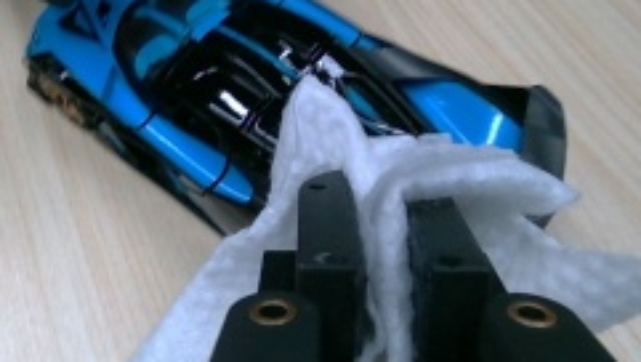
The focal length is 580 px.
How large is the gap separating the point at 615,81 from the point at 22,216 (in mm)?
184

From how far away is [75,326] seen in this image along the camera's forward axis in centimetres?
13.4

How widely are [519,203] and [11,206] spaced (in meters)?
0.126

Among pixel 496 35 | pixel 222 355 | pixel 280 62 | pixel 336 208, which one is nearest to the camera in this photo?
pixel 222 355

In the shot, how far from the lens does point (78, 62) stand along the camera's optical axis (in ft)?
0.497

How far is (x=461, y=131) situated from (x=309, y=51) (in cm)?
4.4

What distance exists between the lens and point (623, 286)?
10.6 centimetres

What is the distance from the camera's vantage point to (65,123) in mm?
166

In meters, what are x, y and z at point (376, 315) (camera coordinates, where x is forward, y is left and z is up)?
(0.085, -0.008, -0.020)

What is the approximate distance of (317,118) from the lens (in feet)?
0.366

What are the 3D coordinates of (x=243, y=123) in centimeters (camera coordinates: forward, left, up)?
(14.0, 1.9, 1.4)

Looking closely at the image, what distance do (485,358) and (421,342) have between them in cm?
1.3

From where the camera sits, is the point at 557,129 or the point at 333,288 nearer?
the point at 333,288

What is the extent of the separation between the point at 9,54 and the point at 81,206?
0.064 m

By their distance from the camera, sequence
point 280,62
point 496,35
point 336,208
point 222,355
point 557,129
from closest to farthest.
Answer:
point 222,355
point 336,208
point 557,129
point 280,62
point 496,35

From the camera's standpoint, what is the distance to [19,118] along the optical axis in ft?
0.543

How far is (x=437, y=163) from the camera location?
9.8 centimetres

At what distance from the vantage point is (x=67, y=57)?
0.153 meters

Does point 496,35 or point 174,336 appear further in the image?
point 496,35

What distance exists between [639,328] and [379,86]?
88mm

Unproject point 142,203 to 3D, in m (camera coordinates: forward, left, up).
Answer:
(0.154, 0.048, -0.006)

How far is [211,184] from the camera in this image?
0.136 meters

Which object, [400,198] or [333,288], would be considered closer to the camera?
[333,288]
